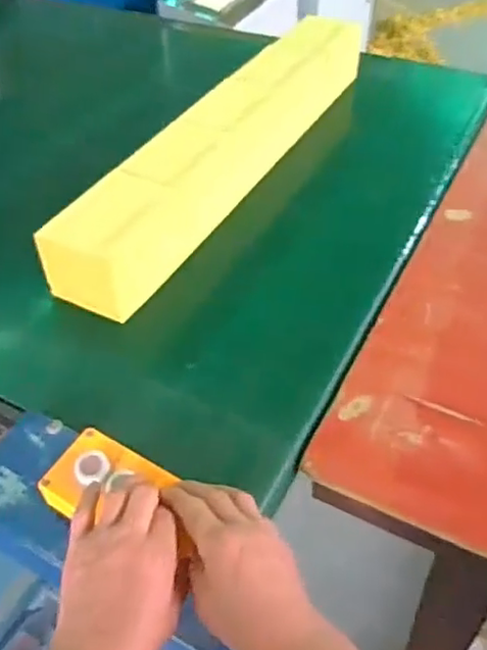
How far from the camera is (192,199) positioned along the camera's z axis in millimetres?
869

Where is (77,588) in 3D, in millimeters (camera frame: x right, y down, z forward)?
(-114, 180, 432)

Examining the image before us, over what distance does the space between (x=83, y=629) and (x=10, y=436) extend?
288mm

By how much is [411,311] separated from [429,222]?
18.5 cm

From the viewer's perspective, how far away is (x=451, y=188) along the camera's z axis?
0.996m

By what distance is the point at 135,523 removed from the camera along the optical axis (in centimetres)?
46.0

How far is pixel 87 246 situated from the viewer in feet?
2.479

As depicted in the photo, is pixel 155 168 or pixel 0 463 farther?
pixel 155 168

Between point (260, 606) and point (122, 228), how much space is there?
0.487 m

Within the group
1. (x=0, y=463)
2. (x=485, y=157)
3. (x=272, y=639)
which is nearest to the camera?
(x=272, y=639)

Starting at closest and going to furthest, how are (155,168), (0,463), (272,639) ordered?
(272,639) < (0,463) < (155,168)

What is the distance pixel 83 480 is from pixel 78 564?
9.8 cm

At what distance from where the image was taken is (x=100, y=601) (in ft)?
1.398

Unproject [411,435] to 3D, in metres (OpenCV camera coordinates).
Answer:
(0.178, 0.116, 0.682)

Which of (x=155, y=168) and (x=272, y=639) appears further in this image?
(x=155, y=168)

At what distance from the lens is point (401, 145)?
137.8cm

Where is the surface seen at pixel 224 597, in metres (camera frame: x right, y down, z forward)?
(-0.014, 0.188, 0.441)

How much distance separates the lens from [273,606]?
440 mm

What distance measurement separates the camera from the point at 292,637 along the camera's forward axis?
430 mm

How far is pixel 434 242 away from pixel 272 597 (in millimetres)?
595

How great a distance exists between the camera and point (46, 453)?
25.28 inches

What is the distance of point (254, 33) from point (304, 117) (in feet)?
3.197
